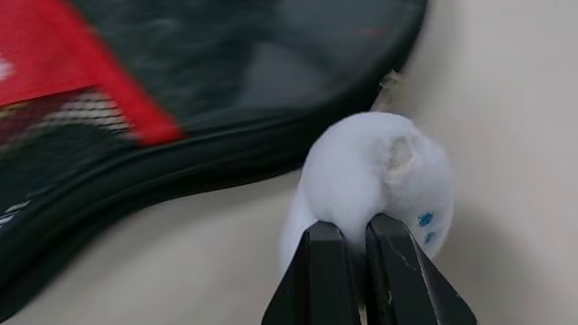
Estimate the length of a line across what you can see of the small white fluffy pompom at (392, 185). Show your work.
Physical size ~ 3.7 cm
Edges: (294, 195), (452, 180)
Size in the image = sqrt((452 - 294)**2 + (195 - 180)**2) = 159 px
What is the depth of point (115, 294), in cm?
15.2
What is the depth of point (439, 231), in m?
0.105
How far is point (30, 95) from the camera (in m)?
0.162
